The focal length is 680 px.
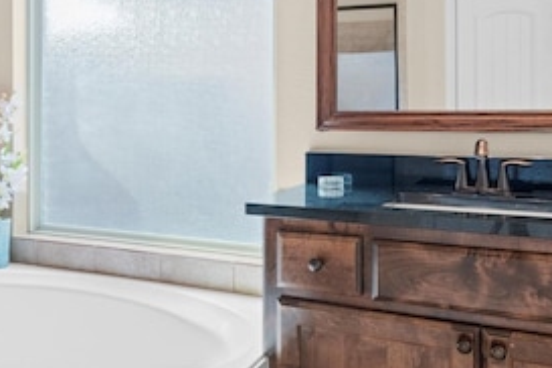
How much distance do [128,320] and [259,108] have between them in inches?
34.7

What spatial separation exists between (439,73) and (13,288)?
1.67 meters

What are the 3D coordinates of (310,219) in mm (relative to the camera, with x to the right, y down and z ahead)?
(77, 83, 1720)

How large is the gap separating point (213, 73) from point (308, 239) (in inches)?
41.0

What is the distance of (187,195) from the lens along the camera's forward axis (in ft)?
8.69

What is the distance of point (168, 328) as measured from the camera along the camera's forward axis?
2221mm

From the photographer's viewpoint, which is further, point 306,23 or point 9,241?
point 9,241

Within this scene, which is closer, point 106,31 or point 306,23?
point 306,23

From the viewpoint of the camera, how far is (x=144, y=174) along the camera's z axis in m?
2.71

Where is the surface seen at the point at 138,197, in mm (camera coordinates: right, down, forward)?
(-562, 52, 2730)

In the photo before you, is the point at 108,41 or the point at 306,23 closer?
the point at 306,23

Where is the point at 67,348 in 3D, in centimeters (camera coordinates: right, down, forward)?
(-74, 58, 239)

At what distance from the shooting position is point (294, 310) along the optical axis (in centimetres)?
177

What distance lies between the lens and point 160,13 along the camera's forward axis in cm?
263

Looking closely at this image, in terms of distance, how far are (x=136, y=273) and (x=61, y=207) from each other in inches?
20.5

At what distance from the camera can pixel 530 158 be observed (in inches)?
81.7

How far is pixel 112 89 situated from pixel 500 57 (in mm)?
1472

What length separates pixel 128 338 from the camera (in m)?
2.31

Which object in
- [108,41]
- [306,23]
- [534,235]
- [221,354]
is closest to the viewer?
[534,235]

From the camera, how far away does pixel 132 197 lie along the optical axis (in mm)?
2740

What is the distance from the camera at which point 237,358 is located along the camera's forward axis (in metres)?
1.80

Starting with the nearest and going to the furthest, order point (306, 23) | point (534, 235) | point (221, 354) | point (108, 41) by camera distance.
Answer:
point (534, 235) < point (221, 354) < point (306, 23) < point (108, 41)

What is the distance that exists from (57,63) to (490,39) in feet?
5.67
